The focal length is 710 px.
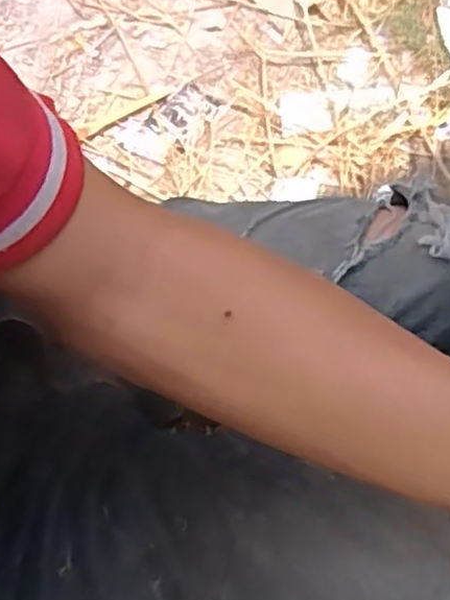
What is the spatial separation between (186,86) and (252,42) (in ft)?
0.38

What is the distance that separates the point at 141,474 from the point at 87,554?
5.8 cm

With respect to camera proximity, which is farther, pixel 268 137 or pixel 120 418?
pixel 268 137

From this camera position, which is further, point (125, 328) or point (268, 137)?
point (268, 137)

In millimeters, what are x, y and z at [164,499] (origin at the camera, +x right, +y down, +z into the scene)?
(-38, 127, 463)

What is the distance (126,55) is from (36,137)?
79.7 centimetres

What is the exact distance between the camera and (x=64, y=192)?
286 millimetres

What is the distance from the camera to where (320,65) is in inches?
37.51

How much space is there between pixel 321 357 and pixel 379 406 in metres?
0.03

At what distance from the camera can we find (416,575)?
450mm

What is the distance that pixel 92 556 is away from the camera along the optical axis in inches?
17.22

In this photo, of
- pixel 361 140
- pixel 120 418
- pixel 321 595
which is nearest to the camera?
pixel 321 595

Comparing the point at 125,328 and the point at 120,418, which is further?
the point at 120,418

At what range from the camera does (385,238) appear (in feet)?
1.65

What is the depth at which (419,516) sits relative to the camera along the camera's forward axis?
0.47 metres

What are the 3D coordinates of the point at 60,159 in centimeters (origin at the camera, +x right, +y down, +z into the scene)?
(-6.5, -5.6, 28.5)

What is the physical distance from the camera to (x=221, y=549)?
44.7cm

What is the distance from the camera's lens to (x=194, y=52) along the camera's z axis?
3.248 feet

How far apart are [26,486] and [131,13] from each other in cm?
77.7

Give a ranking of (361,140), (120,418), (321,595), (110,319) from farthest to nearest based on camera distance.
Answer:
(361,140)
(120,418)
(321,595)
(110,319)

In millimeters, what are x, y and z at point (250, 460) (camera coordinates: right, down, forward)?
(18, 111, 498)

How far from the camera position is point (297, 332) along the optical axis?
301 mm

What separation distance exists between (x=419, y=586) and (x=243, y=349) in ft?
0.81
